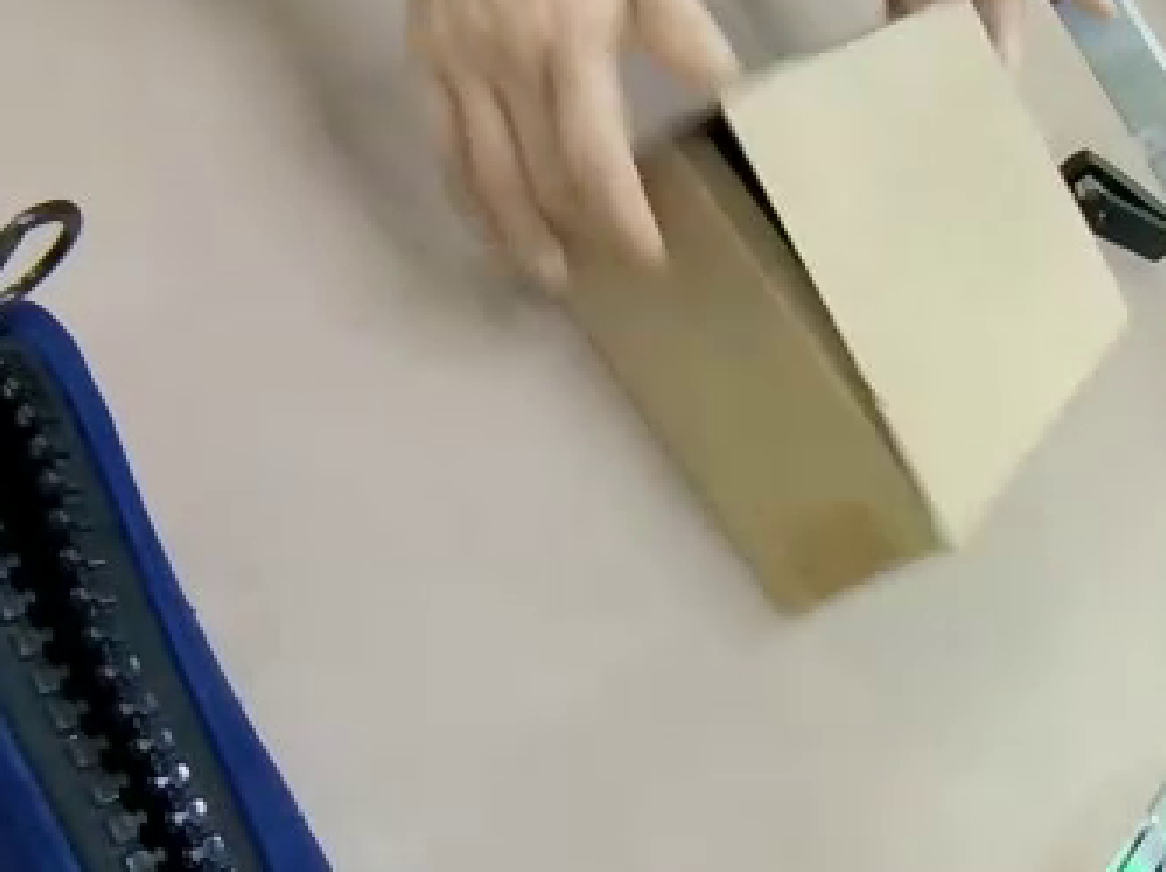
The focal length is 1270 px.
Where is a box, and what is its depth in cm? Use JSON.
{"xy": [884, 302], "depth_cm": 44.5}
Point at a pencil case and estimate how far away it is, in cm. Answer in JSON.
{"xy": [106, 870], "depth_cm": 21.2}
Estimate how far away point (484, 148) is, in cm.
39.4
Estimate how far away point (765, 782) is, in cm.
47.1
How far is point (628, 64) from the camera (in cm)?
56.5
